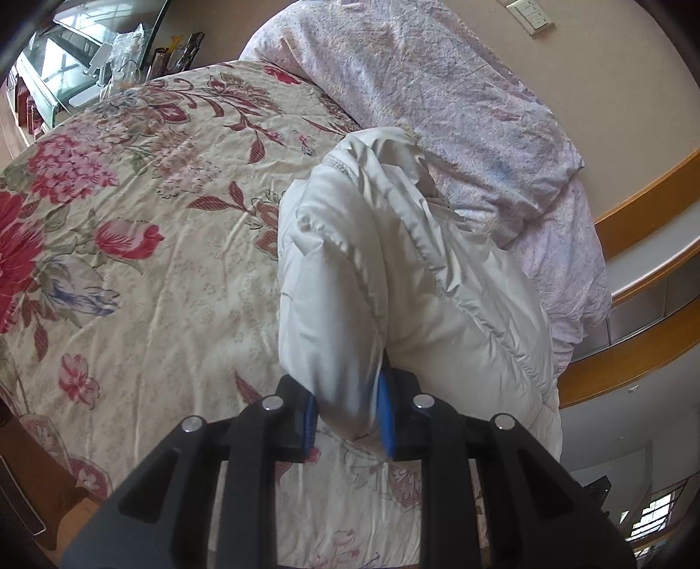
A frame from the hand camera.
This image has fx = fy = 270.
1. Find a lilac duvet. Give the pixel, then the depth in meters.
column 460, row 109, 0.36 m
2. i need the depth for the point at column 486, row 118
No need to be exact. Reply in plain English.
I'd say 0.37 m.
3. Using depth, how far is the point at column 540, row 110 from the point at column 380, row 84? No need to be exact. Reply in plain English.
Roughly 0.34 m.
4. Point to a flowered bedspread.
column 153, row 262
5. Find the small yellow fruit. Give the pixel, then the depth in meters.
This photo doesn't show any small yellow fruit.
